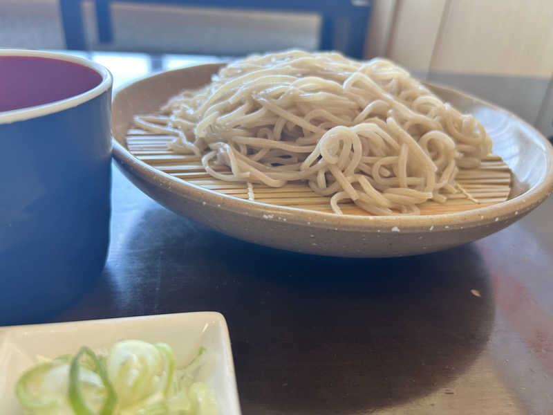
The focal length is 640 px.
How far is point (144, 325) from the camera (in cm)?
21.1
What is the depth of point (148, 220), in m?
0.30
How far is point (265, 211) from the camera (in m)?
0.23
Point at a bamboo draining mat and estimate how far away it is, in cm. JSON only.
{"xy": [301, 194], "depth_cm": 28.6}
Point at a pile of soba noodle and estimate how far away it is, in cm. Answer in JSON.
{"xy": [326, 131], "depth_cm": 29.9}
